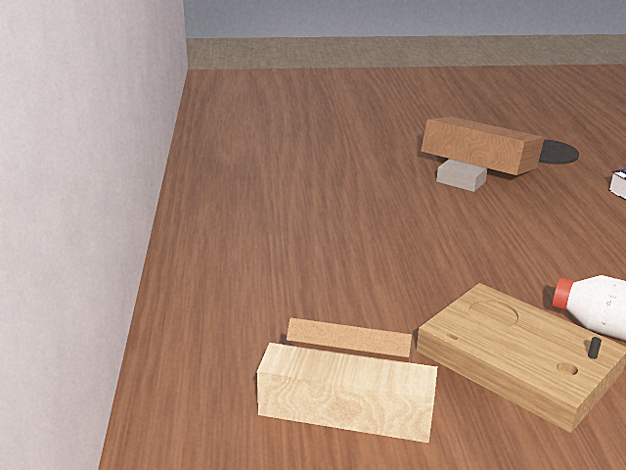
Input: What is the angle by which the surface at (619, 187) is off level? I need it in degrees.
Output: 89
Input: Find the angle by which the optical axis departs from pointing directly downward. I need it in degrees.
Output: 61
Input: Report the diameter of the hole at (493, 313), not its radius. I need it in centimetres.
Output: 4.5
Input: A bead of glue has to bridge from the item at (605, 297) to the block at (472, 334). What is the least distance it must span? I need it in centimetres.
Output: 2.0
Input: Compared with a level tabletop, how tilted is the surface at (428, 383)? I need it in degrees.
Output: 0
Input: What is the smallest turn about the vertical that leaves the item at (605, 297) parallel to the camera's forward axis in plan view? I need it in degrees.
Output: 62
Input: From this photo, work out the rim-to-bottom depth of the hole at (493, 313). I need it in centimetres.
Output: 0.3
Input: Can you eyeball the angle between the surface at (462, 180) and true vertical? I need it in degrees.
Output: 0
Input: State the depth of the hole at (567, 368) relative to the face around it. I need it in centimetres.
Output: 0.9
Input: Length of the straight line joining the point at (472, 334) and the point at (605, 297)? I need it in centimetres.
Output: 13.1
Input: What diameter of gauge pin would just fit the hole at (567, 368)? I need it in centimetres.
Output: 1.7
